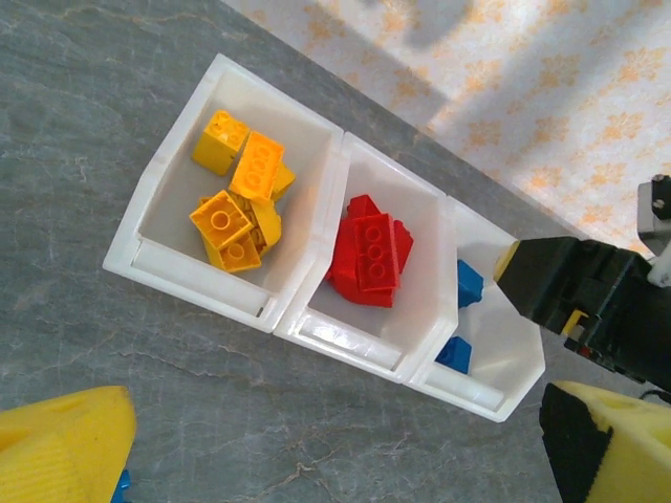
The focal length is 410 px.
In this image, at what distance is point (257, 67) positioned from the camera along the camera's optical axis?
46.4cm

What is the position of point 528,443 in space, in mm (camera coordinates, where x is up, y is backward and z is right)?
(-201, -429, 208)

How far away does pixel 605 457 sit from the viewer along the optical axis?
0.237 ft

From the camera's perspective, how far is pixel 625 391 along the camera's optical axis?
58.4cm

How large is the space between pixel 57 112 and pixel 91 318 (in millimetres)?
167

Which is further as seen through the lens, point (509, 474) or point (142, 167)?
point (509, 474)

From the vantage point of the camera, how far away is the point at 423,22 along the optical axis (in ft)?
1.655

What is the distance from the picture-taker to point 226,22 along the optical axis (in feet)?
1.548

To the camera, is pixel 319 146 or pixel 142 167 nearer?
pixel 142 167

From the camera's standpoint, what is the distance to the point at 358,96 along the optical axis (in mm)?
549

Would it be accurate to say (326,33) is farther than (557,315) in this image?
Yes

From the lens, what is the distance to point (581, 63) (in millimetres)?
524

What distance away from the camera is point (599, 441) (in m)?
0.074

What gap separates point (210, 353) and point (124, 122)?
205 mm

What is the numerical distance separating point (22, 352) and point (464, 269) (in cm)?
38.4

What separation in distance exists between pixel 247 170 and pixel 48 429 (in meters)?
0.279

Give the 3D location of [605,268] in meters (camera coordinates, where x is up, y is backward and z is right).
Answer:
(-0.010, -0.240, 0.162)
